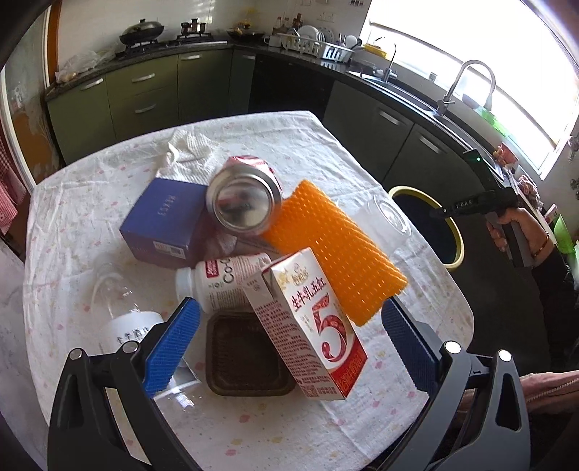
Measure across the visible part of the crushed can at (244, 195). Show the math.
Actual size ~ 6.4 cm
Endpoints: (217, 172), (274, 220)
Size in pixels = sqrt((274 - 217)**2 + (220 - 172)**2) = 75 px
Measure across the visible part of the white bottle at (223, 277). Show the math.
Actual size ~ 4.3 cm
Endpoints: (221, 259), (228, 309)
Size in pixels = sqrt((228 - 221)**2 + (309 - 259)**2) = 50 px
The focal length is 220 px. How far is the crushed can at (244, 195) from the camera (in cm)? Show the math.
Distance = focal length * actual size / size in pixels = 220 * 6.4 / 75 = 18.8 cm
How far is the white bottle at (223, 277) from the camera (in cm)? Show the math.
Distance = focal length * actual size / size in pixels = 220 * 4.3 / 50 = 18.9 cm
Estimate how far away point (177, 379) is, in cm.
12.0
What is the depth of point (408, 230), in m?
0.195
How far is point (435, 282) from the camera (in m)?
0.276
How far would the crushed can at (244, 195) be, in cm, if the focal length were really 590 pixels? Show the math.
Distance = focal length * actual size / size in pixels = 590 * 6.4 / 75 = 50.3 cm
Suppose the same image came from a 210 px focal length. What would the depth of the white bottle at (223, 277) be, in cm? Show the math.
Distance = focal length * actual size / size in pixels = 210 * 4.3 / 50 = 18.1 cm
